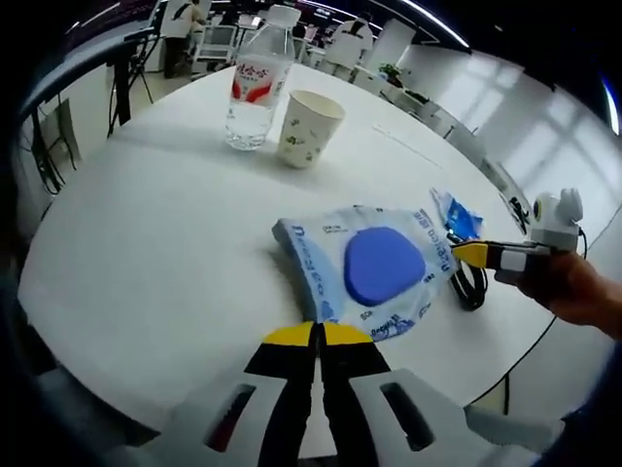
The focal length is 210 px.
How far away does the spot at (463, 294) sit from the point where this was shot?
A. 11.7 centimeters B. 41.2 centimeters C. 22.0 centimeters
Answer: C
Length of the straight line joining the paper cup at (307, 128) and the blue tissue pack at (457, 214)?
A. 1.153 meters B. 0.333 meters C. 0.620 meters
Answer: B
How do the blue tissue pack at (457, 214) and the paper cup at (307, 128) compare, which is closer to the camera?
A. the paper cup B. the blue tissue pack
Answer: A
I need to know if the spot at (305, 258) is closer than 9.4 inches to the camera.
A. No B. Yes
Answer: B
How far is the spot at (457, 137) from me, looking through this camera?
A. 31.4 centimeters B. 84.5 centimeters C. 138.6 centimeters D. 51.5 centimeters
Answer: C
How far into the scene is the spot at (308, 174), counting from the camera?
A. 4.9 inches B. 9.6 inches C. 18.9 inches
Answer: B
